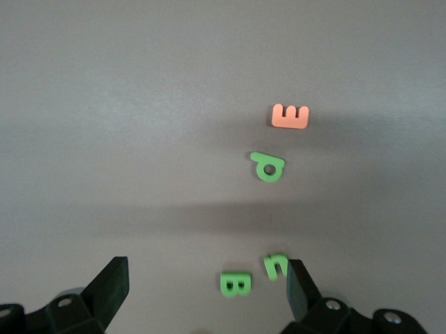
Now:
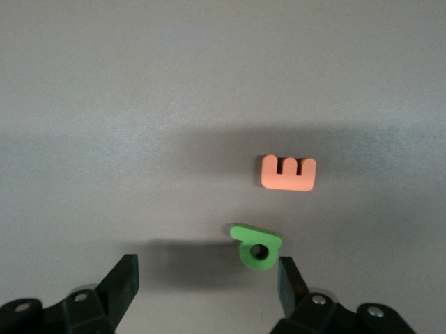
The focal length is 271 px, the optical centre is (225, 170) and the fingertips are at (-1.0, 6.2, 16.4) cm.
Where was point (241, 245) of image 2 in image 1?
[258, 165]
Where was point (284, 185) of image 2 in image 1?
[287, 124]
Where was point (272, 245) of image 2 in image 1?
[278, 164]
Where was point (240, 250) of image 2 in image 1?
[257, 168]
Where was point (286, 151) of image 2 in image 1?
[289, 101]
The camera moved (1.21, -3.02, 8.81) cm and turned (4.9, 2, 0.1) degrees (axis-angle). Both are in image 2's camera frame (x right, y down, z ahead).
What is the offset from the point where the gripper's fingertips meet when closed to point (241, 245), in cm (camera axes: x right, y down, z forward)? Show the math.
In image 1: (258, 165)
Lens distortion: small
With the camera's turn undone = (258, 165) rotated by (-4.9, -2, -0.1) degrees = (249, 188)
Shift in y = 188 - 245 = -57 px
Pixels from centre = 188 - 170 = 18 px
Depth = (focal length · move down - pixels from centre · move ahead) / shift = (271 · (-3.02) - 18 · 8.81) / (-57) = (-818.42 - 158.58) / (-57) = -977 / (-57) = 17.1 cm
Right of the camera = (x - centre x) · depth / focal length = (241 - 225) · 17.1 / 271 = 1.0 cm
Down from the camera = (y - centre y) · depth / focal length = (245 - 170) · 17.1 / 271 = 4.7 cm
Offset = (right, down, depth) - fingertips = (1.0, 4.7, 17.1) - (-1.0, 6.2, 16.4) = (2.0, -1.5, 0.7) cm
Between the fingers? maybe
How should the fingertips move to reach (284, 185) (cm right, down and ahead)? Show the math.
In image 1: (287, 124)
Lens distortion: small
With the camera's turn undone = (287, 124) rotated by (-4.9, -2, -0.1) degrees = (276, 148)
Shift in y = 148 - 185 = -37 px
Pixels from centre = 148 - 170 = -22 px
Depth = (focal length · move down - pixels from centre · move ahead) / shift = (271 · (-3.02) - (-22) · 8.81) / (-37) = (-818.42 - (-193.82)) / (-37) = -624.6 / (-37) = 16.9 cm
Right of the camera = (x - centre x) · depth / focal length = (284 - 225) · 16.9 / 271 = 3.7 cm
Down from the camera = (y - centre y) · depth / focal length = (185 - 170) · 16.9 / 271 = 0.9 cm
Offset = (right, down, depth) - fingertips = (3.7, 0.9, 16.9) - (-1.0, 6.2, 16.4) = (4.7, -5.3, 0.5) cm
Between the fingers? no
